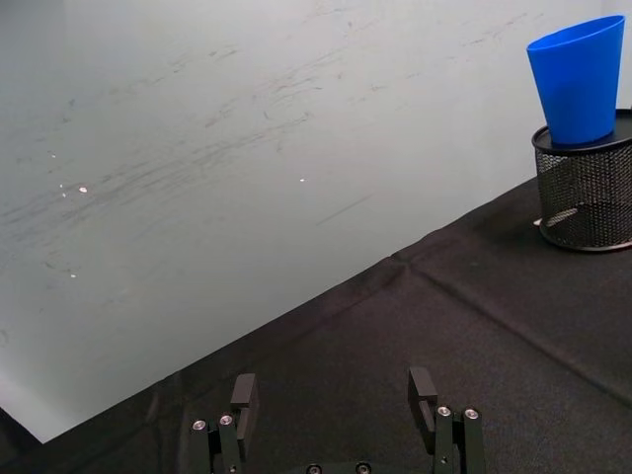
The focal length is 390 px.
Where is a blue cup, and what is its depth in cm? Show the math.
Position in the image: (578, 84)
Opposite edges: (573, 26), (603, 137)
Size in the image = √((603 - 573)² + (137 - 26)²) = 115 px
Real size ≈ 9.2 cm
Depth = focal length · real size / size in the image = 390 · 9.2 / 115 = 31.2 cm
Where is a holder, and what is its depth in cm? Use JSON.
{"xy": [588, 193], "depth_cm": 31.4}
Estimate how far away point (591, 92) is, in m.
0.289
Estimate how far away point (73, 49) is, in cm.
53.5
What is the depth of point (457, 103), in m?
0.761
